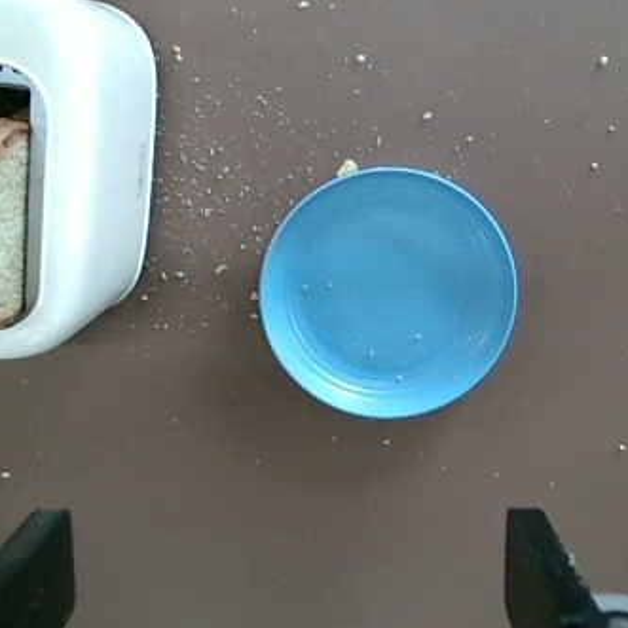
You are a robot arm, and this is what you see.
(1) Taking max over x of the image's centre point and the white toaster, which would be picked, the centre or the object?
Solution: The centre.
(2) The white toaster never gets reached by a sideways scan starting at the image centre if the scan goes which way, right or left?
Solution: Right.
